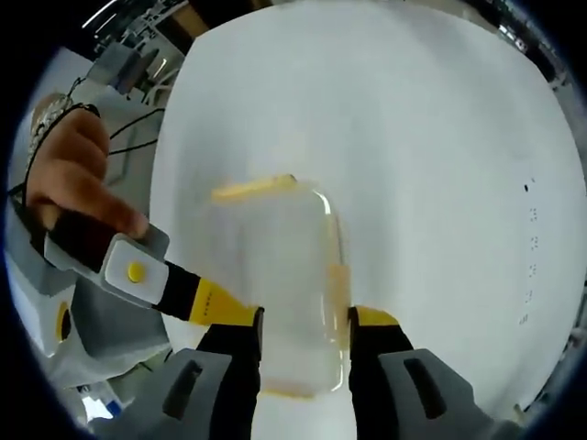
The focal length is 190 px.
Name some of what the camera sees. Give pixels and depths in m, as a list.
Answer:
- white worktop (422,147): 0.168 m
- yellow latch (252,190): 0.202 m

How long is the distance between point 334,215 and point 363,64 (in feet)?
0.69

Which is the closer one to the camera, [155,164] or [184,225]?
[184,225]

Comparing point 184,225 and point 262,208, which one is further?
point 184,225

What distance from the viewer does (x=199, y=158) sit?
22.4 centimetres

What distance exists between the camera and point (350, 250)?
18.1cm

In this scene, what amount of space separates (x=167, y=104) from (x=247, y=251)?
0.33 m

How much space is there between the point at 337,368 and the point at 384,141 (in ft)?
0.83

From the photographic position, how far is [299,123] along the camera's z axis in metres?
0.20

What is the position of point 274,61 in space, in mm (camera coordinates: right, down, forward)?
(-39, -237, 209)

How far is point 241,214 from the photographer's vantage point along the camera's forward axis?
8.14 inches

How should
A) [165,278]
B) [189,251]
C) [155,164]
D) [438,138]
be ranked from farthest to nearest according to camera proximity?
[155,164], [189,251], [438,138], [165,278]

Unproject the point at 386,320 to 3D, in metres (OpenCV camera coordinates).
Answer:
(0.046, 0.052, 0.088)

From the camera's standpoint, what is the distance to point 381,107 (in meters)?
0.18

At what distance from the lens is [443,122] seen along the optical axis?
162 mm

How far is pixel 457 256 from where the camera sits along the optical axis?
0.512 ft

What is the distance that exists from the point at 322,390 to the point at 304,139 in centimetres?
30.0

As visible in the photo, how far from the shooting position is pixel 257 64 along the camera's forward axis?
21.5cm
